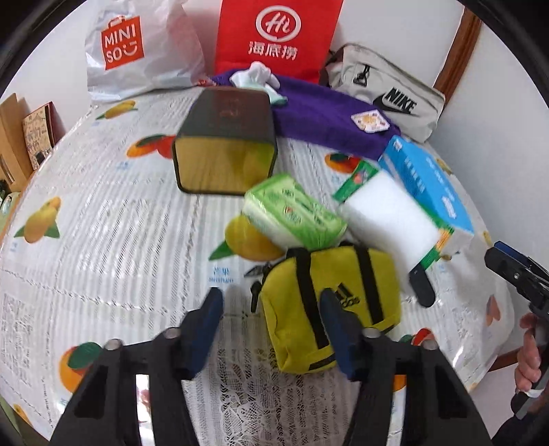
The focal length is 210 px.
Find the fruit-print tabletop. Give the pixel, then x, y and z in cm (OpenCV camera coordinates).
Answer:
(103,240), at (-14.0, 0.2, 13.5)

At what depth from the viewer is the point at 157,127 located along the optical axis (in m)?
0.23

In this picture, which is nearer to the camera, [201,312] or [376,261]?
[201,312]

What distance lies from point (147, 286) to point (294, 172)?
182 millimetres

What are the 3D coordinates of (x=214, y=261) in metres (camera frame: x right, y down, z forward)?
(-0.041, 0.017, 0.149)

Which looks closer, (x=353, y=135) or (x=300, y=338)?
(x=300, y=338)

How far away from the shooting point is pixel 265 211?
149 millimetres

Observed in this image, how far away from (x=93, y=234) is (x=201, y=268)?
0.357 feet

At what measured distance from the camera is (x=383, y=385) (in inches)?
1.82

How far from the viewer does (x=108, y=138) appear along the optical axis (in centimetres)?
20.4

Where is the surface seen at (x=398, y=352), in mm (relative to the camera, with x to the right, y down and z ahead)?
(50, 45, 63)

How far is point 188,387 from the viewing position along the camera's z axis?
3.90 inches

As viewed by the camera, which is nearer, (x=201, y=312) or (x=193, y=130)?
(x=201, y=312)

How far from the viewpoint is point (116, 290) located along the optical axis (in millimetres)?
119

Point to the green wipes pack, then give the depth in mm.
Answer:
(292, 213), 151 mm

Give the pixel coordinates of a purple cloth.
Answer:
(326,120)

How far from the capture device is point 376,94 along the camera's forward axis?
1.151ft

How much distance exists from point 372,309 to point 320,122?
0.748 ft

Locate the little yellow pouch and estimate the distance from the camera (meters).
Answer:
[341, 267], 0.114 meters

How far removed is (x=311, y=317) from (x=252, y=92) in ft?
0.73

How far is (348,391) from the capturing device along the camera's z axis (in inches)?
4.45
